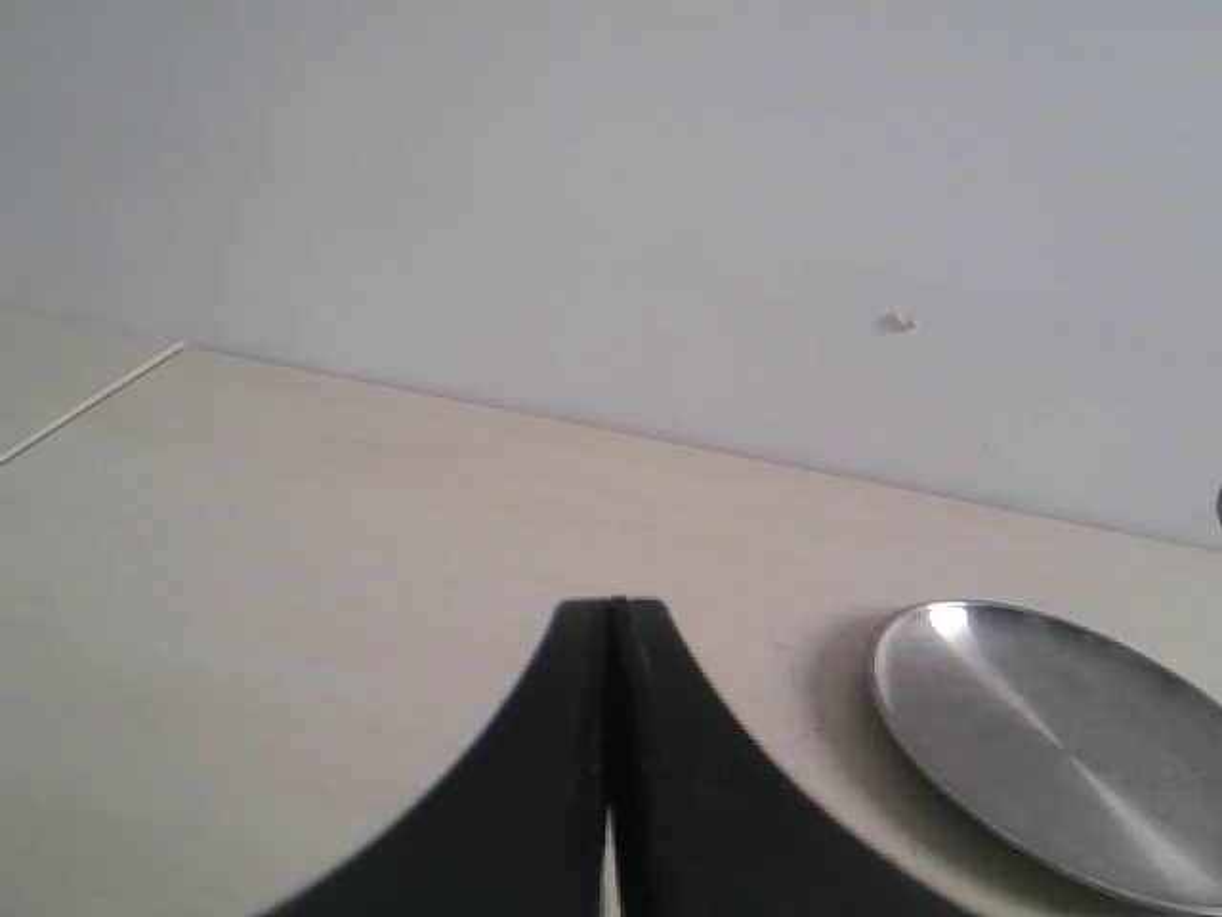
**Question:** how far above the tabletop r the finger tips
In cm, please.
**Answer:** approx. 22.0 cm

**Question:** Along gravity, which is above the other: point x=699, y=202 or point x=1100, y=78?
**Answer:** point x=1100, y=78

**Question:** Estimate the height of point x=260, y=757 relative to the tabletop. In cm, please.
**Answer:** approx. 0.0 cm

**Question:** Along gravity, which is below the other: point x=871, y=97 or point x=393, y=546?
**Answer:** point x=393, y=546

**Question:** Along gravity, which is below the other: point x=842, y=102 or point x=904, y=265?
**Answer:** point x=904, y=265

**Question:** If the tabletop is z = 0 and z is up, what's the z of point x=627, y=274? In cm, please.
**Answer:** approx. 12.4 cm

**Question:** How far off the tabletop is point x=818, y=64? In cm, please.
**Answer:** approx. 28.0 cm

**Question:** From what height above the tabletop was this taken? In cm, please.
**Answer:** approx. 29.6 cm

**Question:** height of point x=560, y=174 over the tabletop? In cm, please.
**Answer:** approx. 18.4 cm

